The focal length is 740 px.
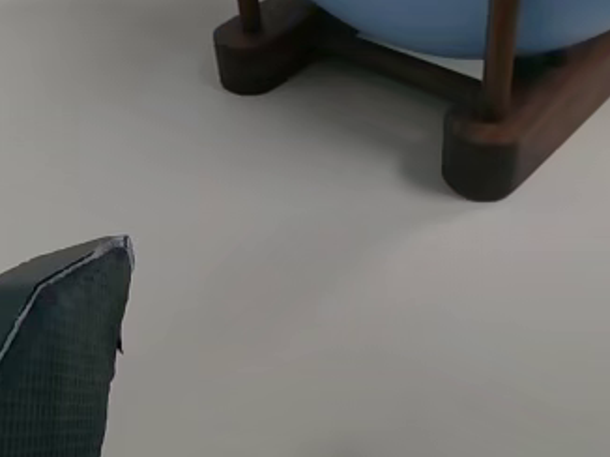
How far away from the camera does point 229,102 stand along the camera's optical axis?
0.261 m

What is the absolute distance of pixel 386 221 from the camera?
20.7 centimetres

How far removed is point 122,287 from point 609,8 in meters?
0.152

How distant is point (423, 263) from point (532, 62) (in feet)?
0.256

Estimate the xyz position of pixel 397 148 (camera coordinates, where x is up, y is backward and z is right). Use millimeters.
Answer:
(25, -231, 29)

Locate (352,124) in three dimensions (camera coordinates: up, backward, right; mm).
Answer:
(34, -243, 16)

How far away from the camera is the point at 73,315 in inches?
3.27

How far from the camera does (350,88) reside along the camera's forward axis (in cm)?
26.0

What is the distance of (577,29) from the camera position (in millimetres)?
197

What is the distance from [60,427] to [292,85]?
20.1 cm

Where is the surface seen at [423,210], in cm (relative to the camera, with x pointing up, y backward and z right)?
(0.5, -20.9, 3.3)

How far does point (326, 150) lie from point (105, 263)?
0.476ft

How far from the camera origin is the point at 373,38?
250 millimetres

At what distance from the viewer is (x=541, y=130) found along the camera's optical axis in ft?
0.686

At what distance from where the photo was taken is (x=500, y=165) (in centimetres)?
20.3

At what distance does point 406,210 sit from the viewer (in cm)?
21.0

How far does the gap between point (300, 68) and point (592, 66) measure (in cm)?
10.1
